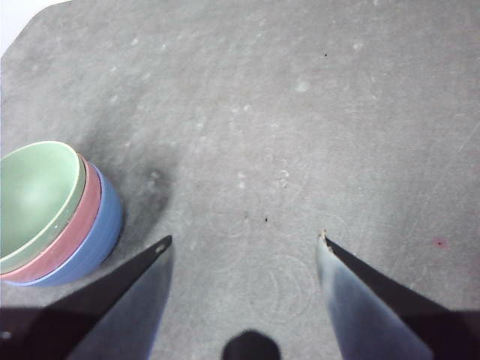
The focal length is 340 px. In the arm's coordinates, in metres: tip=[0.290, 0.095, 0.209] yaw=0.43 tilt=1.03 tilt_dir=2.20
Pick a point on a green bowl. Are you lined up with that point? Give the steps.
Green bowl: at (42, 175)
Spot straight below the gripper: (316, 340)
Gap right in the image ≈ -0.286 m
Gap up in the image ≈ 0.175 m
Image right, in the arm's axes = (cos(yaw), sin(yaw)) = (cos(0.43), sin(0.43)) = (0.909, 0.417)
Image up, in the arm's axes = (-sin(yaw), cos(yaw)) = (-0.417, 0.909)
Move = gap right × image right + gap up × image up = -0.286 × (0.909, 0.417) + 0.175 × (-0.417, 0.909) = (-0.333, 0.040) m
Target = tip + move = (0.290, 0.095) + (-0.333, 0.040) = (-0.043, 0.135) m
Distance to move = √((-0.333)² + 0.040²) = 0.335 m
Lined up (within 0.02 m)? 0.335 ≥ 0.02, so no
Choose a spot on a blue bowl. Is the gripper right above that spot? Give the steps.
Blue bowl: at (99, 243)
Spot straight below the gripper: (316, 340)
Gap right in the image ≈ -0.202 m
Gap up in the image ≈ 0.090 m
Image right, in the arm's axes = (cos(yaw), sin(yaw)) = (cos(0.43), sin(0.43)) = (0.909, 0.417)
Image up, in the arm's axes = (-sin(yaw), cos(yaw)) = (-0.417, 0.909)
Move = gap right × image right + gap up × image up = -0.202 × (0.909, 0.417) + 0.090 × (-0.417, 0.909) = (-0.221, -0.002) m
Target = tip + move = (0.290, 0.095) + (-0.221, -0.002) = (0.069, 0.093) m
Distance to move = √((-0.221)² + (-0.002)²) = 0.221 m
Lined up (within 0.02 m)? 0.221 ≥ 0.02, so no
